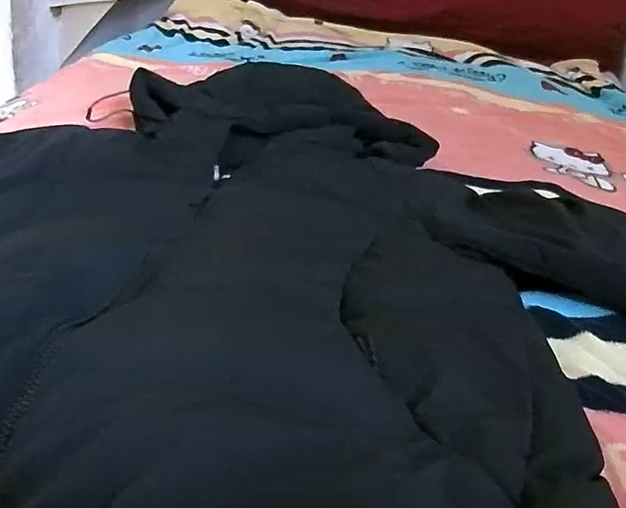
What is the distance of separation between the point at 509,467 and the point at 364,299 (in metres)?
0.149

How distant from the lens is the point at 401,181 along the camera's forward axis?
1.742 ft

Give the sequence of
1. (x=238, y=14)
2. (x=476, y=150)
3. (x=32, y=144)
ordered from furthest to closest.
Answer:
(x=238, y=14), (x=476, y=150), (x=32, y=144)

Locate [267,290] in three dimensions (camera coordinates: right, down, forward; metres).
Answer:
(-0.025, 0.020, 0.303)

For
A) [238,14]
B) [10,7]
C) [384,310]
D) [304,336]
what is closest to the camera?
[304,336]

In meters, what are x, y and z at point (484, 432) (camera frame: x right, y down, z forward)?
(0.065, 0.067, 0.191)

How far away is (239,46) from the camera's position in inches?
53.01

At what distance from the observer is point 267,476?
161 millimetres

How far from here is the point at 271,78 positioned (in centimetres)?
70.0

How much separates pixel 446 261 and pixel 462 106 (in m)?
0.710

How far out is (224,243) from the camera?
1.257ft

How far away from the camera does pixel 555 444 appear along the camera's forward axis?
0.640 ft

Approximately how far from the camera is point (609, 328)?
0.352m

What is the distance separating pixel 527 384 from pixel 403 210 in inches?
10.69

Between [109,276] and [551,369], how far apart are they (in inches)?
10.38

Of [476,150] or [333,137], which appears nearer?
[333,137]

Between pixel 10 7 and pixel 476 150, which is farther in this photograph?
pixel 10 7

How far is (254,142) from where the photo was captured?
2.014 ft

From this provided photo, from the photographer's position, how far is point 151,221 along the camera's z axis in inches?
16.74

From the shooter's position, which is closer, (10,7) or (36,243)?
(36,243)

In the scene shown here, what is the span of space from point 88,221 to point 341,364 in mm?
263

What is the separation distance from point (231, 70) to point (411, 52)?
84.1cm

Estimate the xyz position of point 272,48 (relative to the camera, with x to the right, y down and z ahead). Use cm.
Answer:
(-11.2, -54.7, 136.1)
